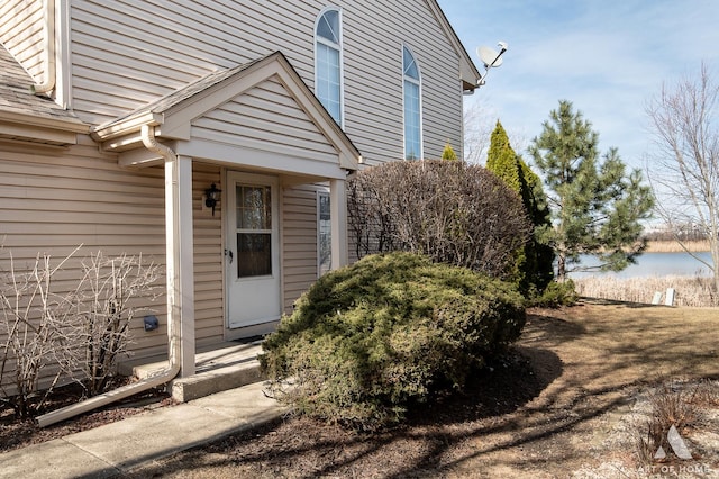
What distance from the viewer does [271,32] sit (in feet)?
24.4

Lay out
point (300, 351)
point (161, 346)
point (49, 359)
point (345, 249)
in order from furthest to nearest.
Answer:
point (345, 249), point (161, 346), point (49, 359), point (300, 351)

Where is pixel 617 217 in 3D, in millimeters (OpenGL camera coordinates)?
(5335, 453, -9703)

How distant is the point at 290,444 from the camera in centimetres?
345

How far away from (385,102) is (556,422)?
746cm

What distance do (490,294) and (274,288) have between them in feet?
12.5

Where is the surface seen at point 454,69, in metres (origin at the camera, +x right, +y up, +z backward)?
(2.49, 4.46, -12.28)

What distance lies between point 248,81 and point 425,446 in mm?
4202

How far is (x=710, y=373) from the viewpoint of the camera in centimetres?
516

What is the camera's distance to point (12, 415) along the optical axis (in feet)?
13.2

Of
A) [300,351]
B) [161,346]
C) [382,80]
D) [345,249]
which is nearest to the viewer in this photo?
[300,351]

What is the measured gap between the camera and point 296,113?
599 centimetres

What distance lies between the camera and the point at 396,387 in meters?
3.31

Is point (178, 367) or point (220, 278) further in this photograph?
point (220, 278)

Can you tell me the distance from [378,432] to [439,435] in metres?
0.48

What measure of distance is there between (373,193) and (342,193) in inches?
35.3

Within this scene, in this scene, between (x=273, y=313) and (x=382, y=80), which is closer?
(x=273, y=313)

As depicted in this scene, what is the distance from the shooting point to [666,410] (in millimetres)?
3434

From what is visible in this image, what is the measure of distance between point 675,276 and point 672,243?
4.54 ft

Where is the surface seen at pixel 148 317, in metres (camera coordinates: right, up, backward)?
(-2.47, -0.92, -5.51)

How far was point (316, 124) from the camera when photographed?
6.29 m

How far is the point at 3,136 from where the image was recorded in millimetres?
4441

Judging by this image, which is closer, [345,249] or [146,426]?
[146,426]
